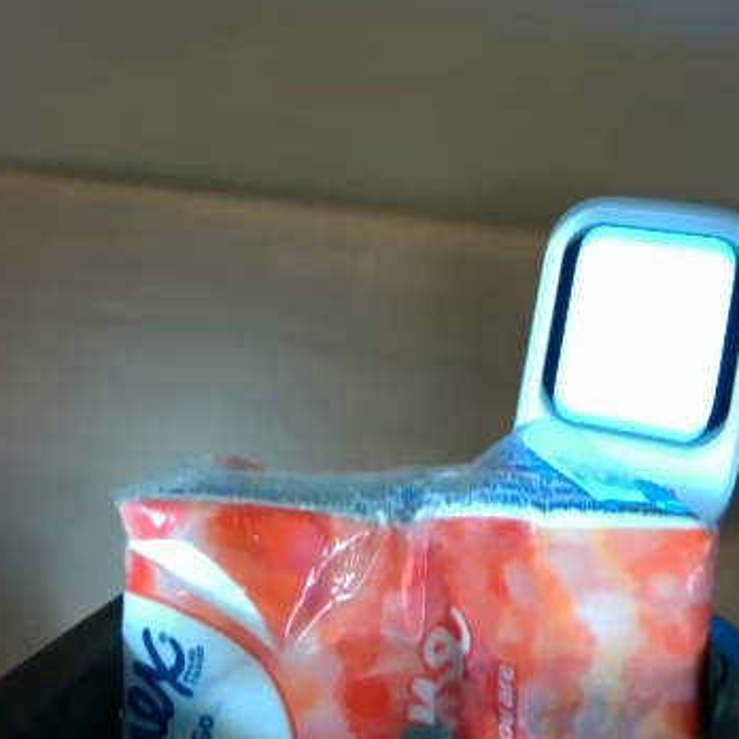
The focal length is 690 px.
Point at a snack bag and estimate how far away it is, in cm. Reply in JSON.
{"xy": [459, 602], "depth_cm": 7.5}
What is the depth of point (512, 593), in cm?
7.4
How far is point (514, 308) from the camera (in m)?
0.375
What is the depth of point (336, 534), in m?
0.074
